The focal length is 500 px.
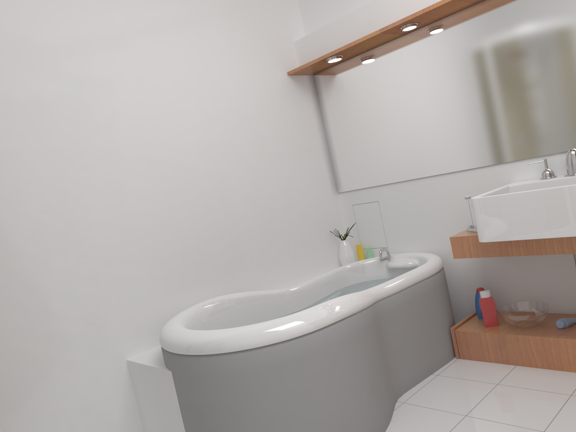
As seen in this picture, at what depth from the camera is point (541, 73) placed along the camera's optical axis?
2.58m

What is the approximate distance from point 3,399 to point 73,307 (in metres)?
0.46

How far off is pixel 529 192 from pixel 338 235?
164cm

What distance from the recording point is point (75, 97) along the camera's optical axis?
2473 mm

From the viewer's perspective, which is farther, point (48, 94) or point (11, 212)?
point (48, 94)

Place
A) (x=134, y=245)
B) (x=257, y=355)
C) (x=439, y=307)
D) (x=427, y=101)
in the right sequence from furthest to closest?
(x=427, y=101)
(x=439, y=307)
(x=134, y=245)
(x=257, y=355)

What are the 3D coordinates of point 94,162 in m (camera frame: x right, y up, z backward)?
(-0.97, 0.27, -2.51)

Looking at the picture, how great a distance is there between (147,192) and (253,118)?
36.1 inches

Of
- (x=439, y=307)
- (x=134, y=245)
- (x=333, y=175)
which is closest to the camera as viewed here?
(x=134, y=245)

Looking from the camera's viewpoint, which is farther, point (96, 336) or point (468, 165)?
point (468, 165)

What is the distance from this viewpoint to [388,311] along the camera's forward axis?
2.55 meters

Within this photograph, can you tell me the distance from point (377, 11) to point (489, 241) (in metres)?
1.57

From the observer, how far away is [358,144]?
3500 millimetres

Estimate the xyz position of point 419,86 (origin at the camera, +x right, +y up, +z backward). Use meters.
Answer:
(0.81, 0.80, -3.08)

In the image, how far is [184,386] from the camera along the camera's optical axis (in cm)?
211

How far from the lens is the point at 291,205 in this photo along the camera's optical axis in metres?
3.39

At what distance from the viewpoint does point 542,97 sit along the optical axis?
2594mm

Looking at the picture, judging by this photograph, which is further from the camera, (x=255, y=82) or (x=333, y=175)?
(x=333, y=175)

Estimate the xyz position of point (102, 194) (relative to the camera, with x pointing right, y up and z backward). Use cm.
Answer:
(-94, 11, -252)

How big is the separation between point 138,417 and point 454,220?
2.12m

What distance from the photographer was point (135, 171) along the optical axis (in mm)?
2648

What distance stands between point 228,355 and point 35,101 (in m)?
1.50

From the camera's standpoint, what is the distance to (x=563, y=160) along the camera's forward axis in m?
2.59
